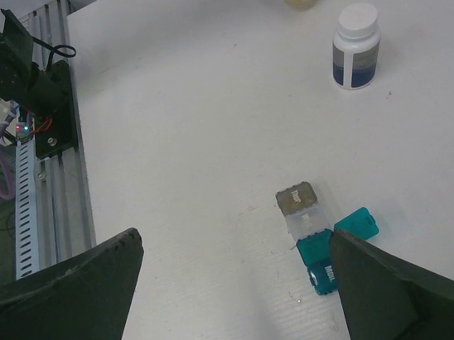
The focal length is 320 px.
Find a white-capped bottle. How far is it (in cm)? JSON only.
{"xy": [358, 35], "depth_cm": 33.3}
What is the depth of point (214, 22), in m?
0.516
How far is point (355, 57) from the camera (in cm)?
35.2
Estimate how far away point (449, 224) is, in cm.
31.3
